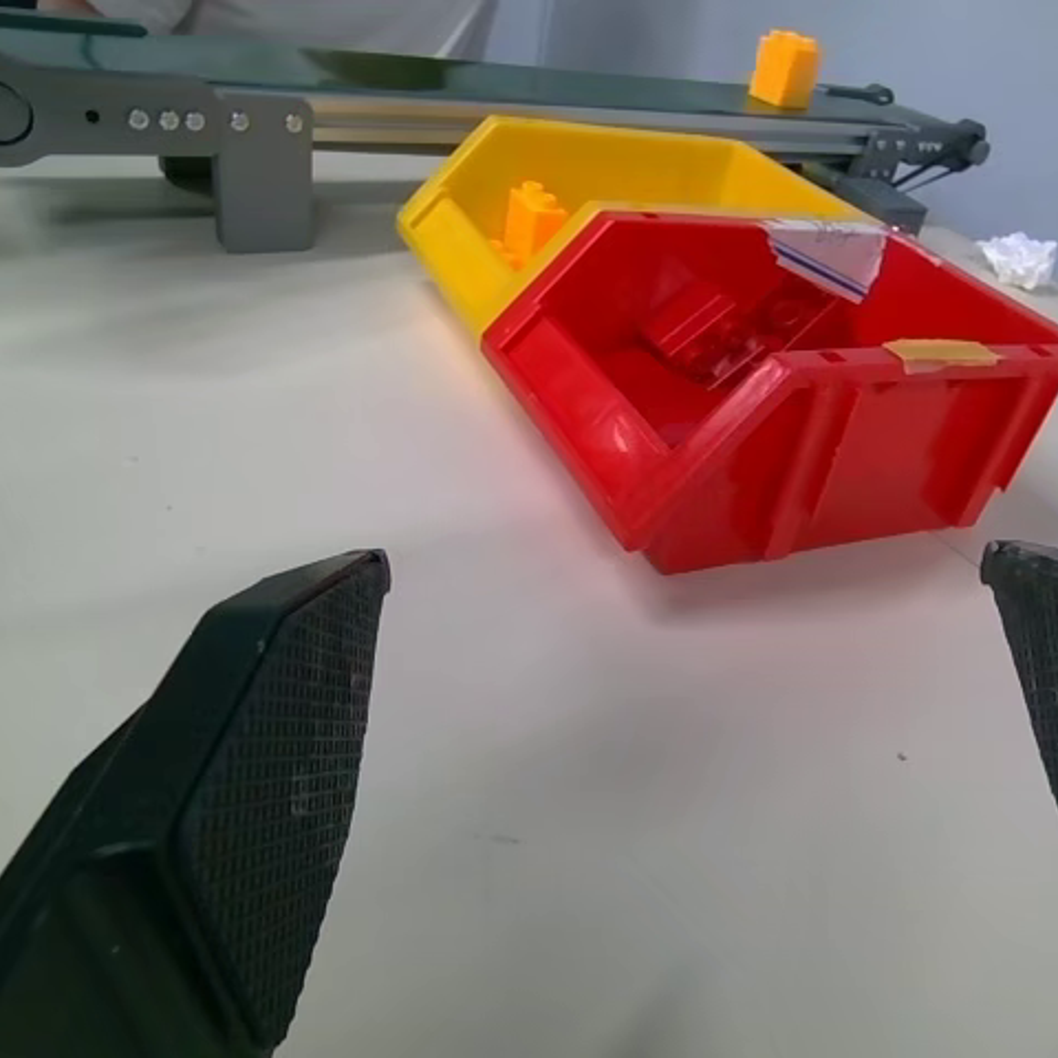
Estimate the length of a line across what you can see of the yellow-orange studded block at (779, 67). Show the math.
Physical size: about 4.4 cm
Endpoints: (757, 62), (817, 76)
Size in the image = sqrt((817 - 757)^2 + (76 - 62)^2) = 62 px
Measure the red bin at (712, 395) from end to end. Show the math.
Physical size: about 18.6 cm
Endpoints: (505, 382), (1043, 418)
Size in the image = sqrt((1043 - 505)^2 + (418 - 382)^2) = 539 px
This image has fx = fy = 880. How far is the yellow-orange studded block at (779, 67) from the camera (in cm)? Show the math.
Depth = focal length * physical size / size in the image = 880 * 4.4 / 62 = 62.5 cm
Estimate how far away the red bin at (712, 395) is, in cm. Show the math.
Depth = focal length * physical size / size in the image = 880 * 18.6 / 539 = 30.4 cm
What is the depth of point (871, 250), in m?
0.359
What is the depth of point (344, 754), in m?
0.085
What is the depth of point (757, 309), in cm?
33.4
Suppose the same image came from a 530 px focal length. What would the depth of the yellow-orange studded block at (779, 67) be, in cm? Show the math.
Depth = focal length * physical size / size in the image = 530 * 4.4 / 62 = 37.6 cm
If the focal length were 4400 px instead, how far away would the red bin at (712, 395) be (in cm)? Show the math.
Depth = focal length * physical size / size in the image = 4400 * 18.6 / 539 = 151.8 cm
